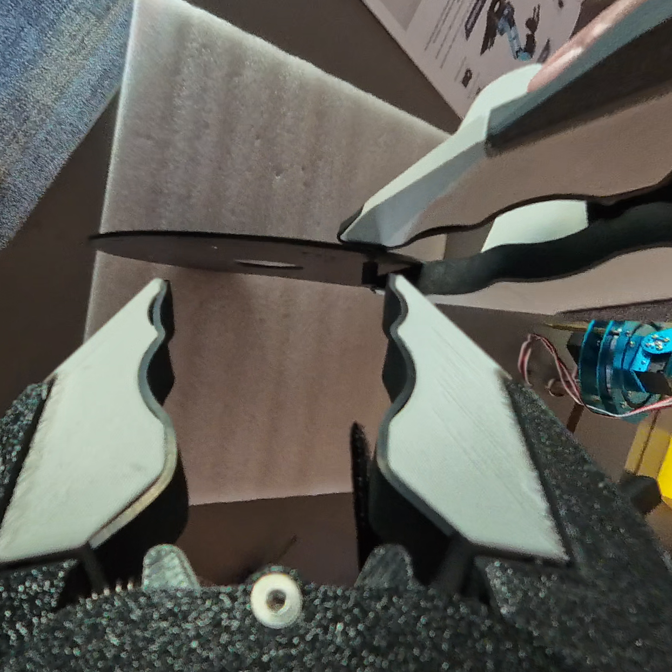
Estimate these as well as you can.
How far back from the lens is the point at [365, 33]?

32.9 centimetres

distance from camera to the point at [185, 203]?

25.9 centimetres

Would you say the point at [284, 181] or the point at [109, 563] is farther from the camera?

The point at [284, 181]

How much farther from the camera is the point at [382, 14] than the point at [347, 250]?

18.5 centimetres

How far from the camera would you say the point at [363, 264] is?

16.3 centimetres

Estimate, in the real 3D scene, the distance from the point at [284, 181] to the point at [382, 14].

16.1 centimetres

